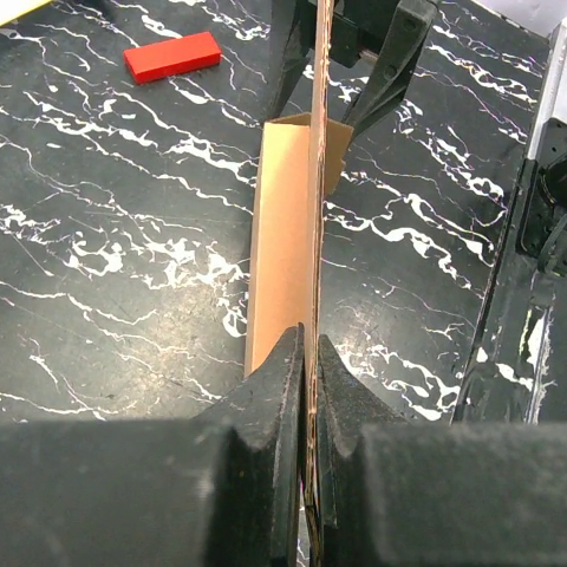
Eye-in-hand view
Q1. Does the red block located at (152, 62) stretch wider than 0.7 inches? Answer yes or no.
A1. Yes.

